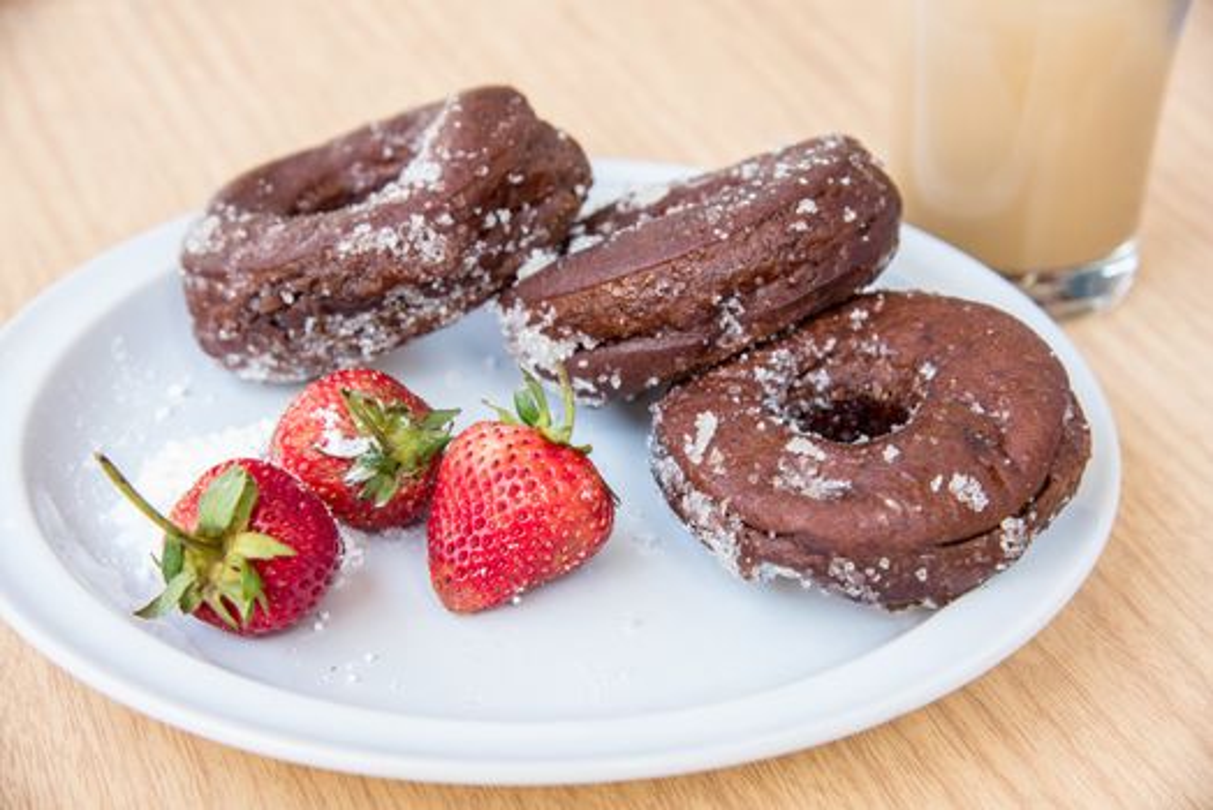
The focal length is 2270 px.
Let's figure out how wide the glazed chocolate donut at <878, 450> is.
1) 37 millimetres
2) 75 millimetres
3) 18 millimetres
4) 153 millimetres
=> 2
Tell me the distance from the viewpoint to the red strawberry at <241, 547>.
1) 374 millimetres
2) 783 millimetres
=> 1
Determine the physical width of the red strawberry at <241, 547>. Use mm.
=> 29 millimetres
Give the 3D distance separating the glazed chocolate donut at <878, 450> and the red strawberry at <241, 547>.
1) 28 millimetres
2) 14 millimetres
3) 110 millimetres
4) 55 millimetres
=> 3
